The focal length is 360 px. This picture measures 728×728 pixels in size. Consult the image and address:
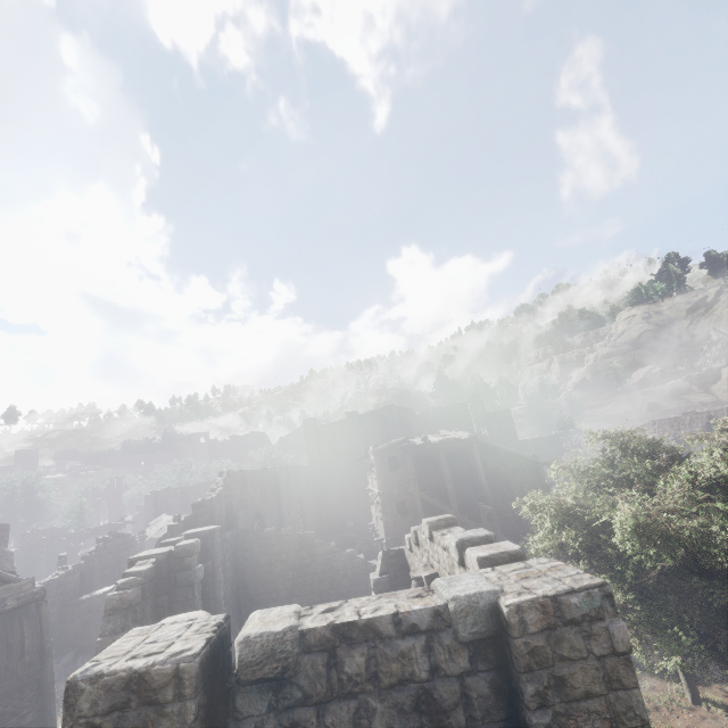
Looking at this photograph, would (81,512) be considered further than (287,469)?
Yes

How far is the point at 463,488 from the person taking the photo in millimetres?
25688

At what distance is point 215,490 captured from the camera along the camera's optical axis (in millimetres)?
21922

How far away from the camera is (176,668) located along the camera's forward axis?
3771 mm

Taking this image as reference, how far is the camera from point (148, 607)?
39.1ft

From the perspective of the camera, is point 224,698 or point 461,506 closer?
point 224,698

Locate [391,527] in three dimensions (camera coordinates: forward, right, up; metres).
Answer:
(22.81, 1.75, -10.23)

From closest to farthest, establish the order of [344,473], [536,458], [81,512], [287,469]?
[536,458] < [287,469] < [344,473] < [81,512]

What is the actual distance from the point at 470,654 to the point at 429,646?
1.59 ft

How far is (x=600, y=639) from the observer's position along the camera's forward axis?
407 centimetres

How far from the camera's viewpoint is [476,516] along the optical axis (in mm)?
25172

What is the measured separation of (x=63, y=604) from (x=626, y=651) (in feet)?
92.2

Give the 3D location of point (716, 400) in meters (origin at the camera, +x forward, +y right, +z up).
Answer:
(63.00, 60.93, -6.40)

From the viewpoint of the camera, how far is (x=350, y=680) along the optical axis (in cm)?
409

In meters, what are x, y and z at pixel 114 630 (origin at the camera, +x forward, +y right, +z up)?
(10.54, -7.23, -7.72)

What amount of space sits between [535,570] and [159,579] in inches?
515

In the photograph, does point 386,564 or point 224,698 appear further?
point 386,564

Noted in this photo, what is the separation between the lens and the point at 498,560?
5531 mm

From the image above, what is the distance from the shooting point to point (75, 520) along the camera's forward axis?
155 feet

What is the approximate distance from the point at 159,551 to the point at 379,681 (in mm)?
12436

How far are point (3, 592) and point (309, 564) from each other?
531 inches

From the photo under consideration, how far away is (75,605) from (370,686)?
25.3 meters

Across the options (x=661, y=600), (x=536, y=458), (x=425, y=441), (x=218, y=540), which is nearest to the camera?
(x=661, y=600)
